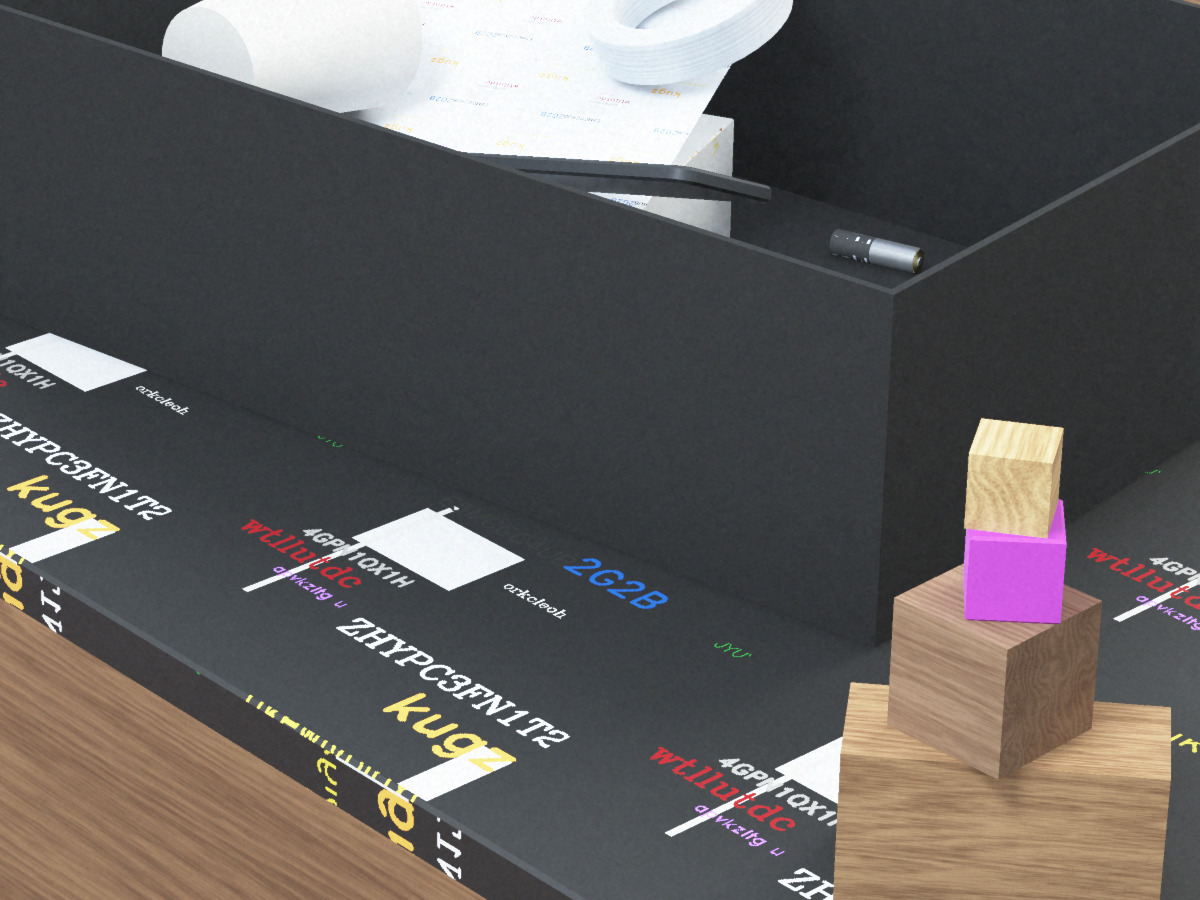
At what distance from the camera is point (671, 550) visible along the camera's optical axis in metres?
1.812

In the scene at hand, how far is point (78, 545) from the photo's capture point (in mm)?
1831

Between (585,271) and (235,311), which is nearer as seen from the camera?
(585,271)

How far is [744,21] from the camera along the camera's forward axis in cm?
201.7

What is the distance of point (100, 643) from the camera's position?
178.5 centimetres

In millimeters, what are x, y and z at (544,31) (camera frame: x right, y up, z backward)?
(-29, 221, -2101)

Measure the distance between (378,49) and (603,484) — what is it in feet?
0.989

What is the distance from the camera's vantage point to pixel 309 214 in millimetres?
1887

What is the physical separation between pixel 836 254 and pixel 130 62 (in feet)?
1.368

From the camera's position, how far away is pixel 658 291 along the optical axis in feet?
5.785

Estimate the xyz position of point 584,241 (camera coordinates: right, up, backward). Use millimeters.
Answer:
(-7, 93, -1781)

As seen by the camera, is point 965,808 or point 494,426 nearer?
point 965,808

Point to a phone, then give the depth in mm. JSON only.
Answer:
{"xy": [636, 178], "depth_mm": 1863}

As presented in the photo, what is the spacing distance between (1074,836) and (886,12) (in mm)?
703

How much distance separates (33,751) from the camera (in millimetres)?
3275

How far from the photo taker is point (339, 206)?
6.144ft

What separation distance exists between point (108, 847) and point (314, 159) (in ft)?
4.503

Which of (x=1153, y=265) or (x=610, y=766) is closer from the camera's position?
(x=610, y=766)
